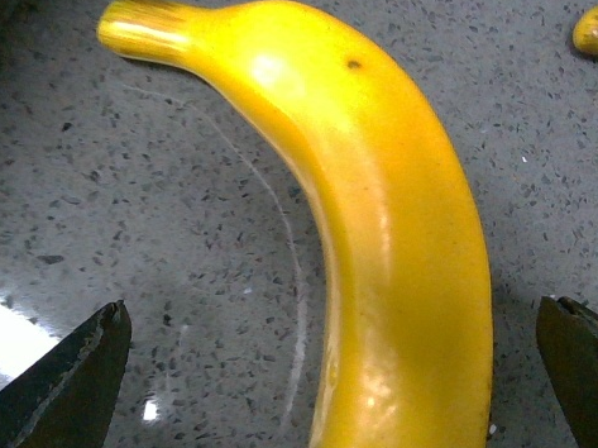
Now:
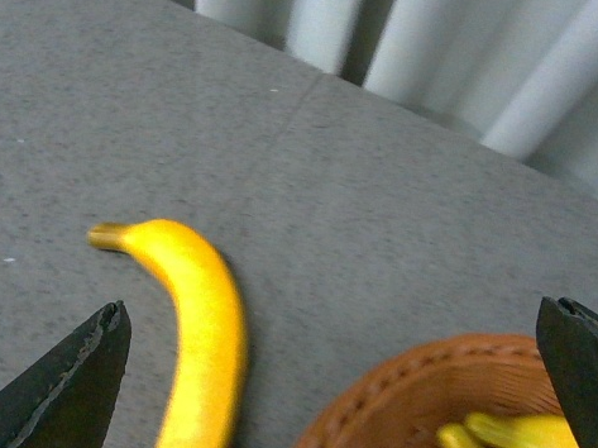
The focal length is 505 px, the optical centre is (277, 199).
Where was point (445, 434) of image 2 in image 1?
out of view
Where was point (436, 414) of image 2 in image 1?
out of view
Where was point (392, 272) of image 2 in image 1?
out of view
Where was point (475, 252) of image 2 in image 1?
out of view
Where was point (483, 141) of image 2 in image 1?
out of view
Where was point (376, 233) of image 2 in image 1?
out of view
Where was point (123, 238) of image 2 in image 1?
out of view
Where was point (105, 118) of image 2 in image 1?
out of view
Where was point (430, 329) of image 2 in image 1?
out of view
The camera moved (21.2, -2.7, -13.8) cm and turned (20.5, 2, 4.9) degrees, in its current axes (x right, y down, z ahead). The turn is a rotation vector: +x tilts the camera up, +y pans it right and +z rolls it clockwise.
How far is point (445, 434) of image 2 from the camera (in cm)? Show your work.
In image 1: out of view, so can't triangulate
Estimated depth ≈ 25.2 cm
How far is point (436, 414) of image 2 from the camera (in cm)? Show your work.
In image 1: out of view, so can't triangulate
Estimated depth ≈ 26.7 cm
